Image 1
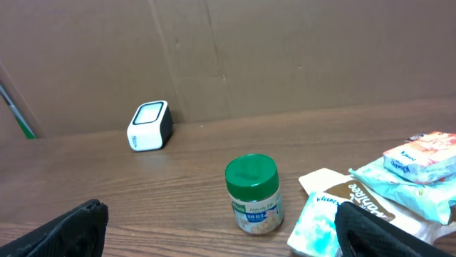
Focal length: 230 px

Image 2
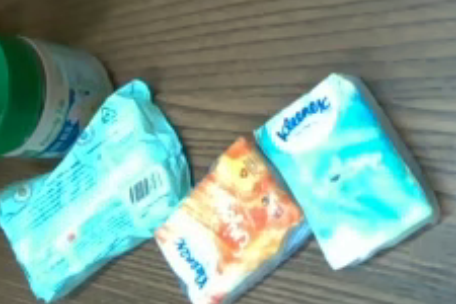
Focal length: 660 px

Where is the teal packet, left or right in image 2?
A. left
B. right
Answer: A.
